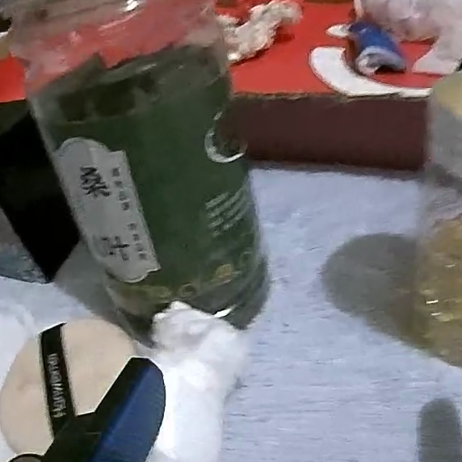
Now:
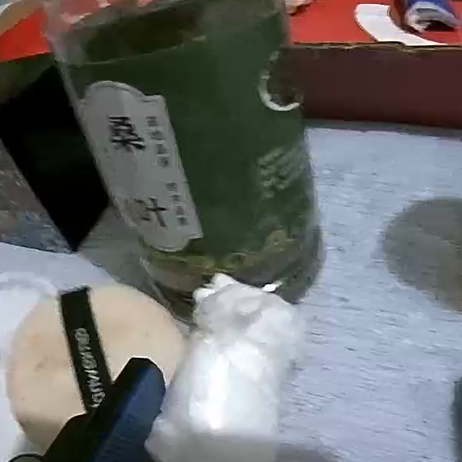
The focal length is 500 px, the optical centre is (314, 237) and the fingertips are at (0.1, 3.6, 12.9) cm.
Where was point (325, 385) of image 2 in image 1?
[266, 398]
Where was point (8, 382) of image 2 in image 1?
out of view
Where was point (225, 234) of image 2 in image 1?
[179, 268]
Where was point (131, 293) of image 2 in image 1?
[98, 318]
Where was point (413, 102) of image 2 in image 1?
[355, 145]
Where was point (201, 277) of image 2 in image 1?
[159, 304]
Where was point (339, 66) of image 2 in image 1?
[284, 115]
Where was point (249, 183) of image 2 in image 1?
[198, 224]
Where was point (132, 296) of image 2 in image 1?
[99, 321]
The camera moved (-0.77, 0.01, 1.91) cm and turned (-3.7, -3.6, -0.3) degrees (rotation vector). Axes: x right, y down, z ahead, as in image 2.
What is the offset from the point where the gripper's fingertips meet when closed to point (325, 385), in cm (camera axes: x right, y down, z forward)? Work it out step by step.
Same point in image 1: (266, 398)
Lens distortion: too large to triangulate
Depth ≈ 12.4 cm
Right of the camera = (x − centre x) × depth / focal length = (325 − 314) × 12.4 / 500 = 0.3 cm
Down from the camera = (y − centre y) × depth / focal length = (385 − 237) × 12.4 / 500 = 3.7 cm
Offset = (right, down, depth) − fingertips = (0.3, 3.7, 12.4) − (0.1, 3.6, 12.9) = (0.2, 0.1, -0.5) cm
Between the fingers? yes
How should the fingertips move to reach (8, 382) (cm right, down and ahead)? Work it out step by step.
Same point in image 1: out of view, so can't triangulate
Depth ≈ 12.4 cm
Right of the camera ≈ -9.1 cm
Down from the camera ≈ 4.3 cm
Offset = (right, down, depth) − fingertips = (-9.1, 4.3, 12.4) − (0.1, 3.6, 12.9) = (-9.2, 0.7, -0.5) cm
Between the fingers? no
